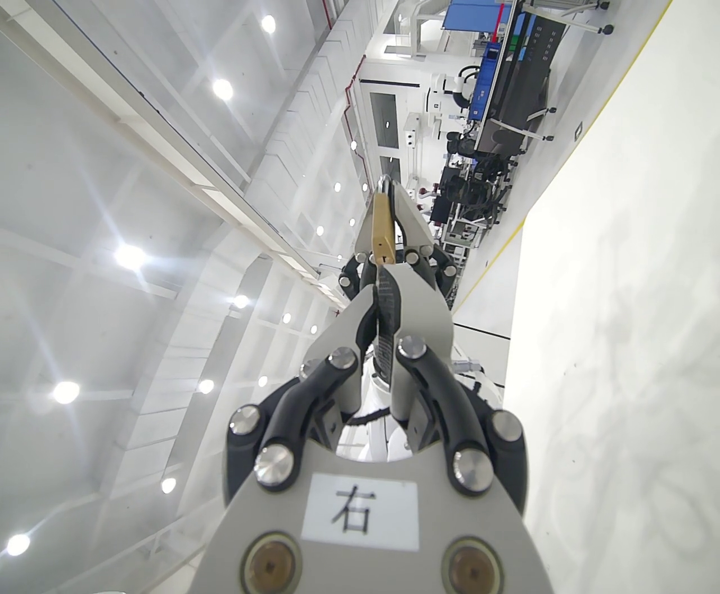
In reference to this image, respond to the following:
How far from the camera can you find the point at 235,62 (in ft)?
10.299

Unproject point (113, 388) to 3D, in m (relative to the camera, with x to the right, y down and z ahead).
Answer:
(-2.765, 1.148, 2.721)

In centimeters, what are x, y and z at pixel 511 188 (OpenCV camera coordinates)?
(215.3, -140.9, 393.8)

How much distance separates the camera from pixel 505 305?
2964 millimetres

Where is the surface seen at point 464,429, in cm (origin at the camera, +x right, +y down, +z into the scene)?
(2.5, 3.6, 6.5)

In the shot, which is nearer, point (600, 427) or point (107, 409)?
point (600, 427)

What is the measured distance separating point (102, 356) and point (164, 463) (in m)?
1.695

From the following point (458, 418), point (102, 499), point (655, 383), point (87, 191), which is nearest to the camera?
point (458, 418)

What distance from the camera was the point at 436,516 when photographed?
5.1cm

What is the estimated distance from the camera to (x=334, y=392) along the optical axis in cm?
8.1

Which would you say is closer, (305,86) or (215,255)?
(215,255)

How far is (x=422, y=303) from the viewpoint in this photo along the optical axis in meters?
0.101

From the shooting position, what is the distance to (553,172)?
2433 millimetres

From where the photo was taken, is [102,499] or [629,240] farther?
[102,499]

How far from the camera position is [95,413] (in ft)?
8.430

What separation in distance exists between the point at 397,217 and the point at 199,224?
12.677ft

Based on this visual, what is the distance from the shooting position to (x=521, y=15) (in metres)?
1.943

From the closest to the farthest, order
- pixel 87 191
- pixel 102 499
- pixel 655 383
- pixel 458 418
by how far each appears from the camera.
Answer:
pixel 458 418 < pixel 655 383 < pixel 87 191 < pixel 102 499

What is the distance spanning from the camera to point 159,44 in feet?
7.691

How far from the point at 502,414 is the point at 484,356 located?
2.348m

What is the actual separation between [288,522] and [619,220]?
38.1cm

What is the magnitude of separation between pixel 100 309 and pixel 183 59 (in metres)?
2.707

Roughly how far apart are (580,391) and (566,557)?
0.538 ft
